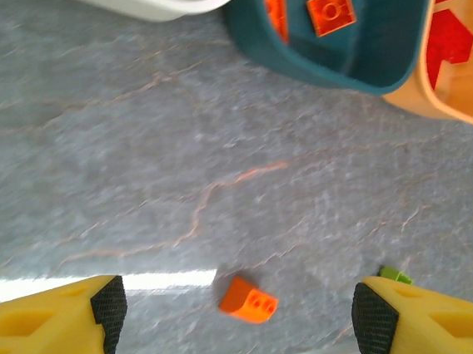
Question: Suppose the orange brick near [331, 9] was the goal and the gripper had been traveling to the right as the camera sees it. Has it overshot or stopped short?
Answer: stopped short

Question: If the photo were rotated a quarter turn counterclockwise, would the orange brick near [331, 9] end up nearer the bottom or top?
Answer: top

